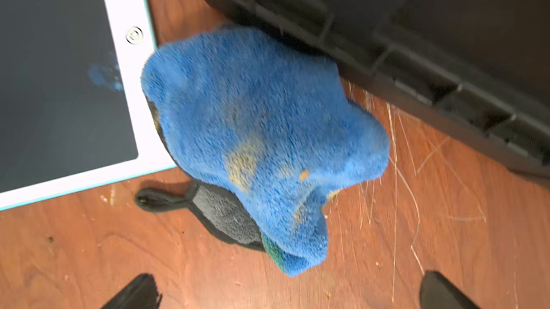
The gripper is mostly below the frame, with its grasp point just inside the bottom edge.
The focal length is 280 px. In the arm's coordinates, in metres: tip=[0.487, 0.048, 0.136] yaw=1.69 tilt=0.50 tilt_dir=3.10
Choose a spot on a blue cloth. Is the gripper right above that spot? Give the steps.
Blue cloth: pixel (260, 139)
Going straight down, the gripper lands at: (288, 238)
Offset right in the image ≈ -0.015 m
Offset up in the image ≈ 0.049 m
Image right, in the arm's axes = (cos(yaw), sin(yaw)) = (cos(1.69), sin(1.69)) = (-0.119, 0.993)
Image up, in the arm's axes = (-sin(yaw), cos(yaw)) = (-0.993, -0.119)
Move = offset right × image right + offset up × image up = -0.015 × (-0.119, 0.993) + 0.049 × (-0.993, -0.119) = (-0.047, -0.021) m
New position = tip + move = (0.487, 0.048) + (-0.047, -0.021) = (0.440, 0.027) m
Length of the move = √((-0.047)² + (-0.021)²) = 0.051 m
Lined up (within 0.02 m)? 0.051 ≥ 0.02, so no
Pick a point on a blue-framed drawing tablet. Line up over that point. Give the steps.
Blue-framed drawing tablet: pixel (19, 62)
Going straight down, the gripper lands at: (288, 238)
Offset right in the image ≈ -0.192 m
Offset up in the image ≈ 0.101 m
Image right, in the arm's axes = (cos(yaw), sin(yaw)) = (cos(1.69), sin(1.69)) = (-0.119, 0.993)
Image up, in the arm's axes = (-sin(yaw), cos(yaw)) = (-0.993, -0.119)
Move = offset right × image right + offset up × image up = -0.192 × (-0.119, 0.993) + 0.101 × (-0.993, -0.119) = (-0.077, -0.203) m
New position = tip + move = (0.487, 0.048) + (-0.077, -0.203) = (0.410, -0.155) m
Length of the move = √((-0.077)² + (-0.203)²) = 0.217 m
Lined up before moving (within 0.02 m)? 0.217 ≥ 0.02, so no
